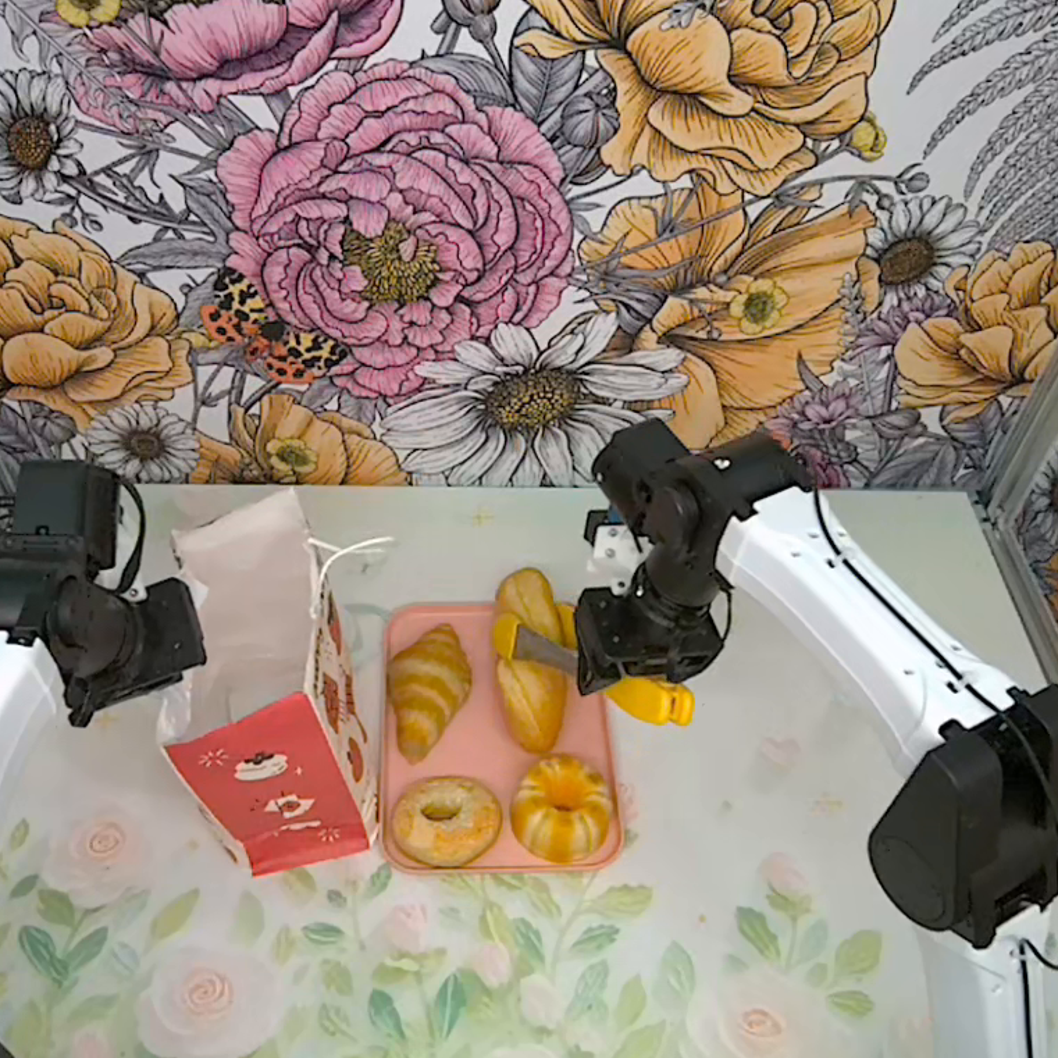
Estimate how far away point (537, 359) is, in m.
1.13
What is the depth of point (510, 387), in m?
1.16
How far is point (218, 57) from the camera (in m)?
0.89
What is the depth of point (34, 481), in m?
0.63
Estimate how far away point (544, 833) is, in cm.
92.4
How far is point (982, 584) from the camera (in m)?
1.18
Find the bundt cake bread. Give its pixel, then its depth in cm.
(562, 807), 94.2 cm
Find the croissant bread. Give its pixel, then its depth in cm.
(427, 679), 102.9 cm
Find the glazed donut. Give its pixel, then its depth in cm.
(437, 822), 93.7 cm
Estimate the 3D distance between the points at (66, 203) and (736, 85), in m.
0.62
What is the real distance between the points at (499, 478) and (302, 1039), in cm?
67.0
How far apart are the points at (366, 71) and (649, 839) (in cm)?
71.8
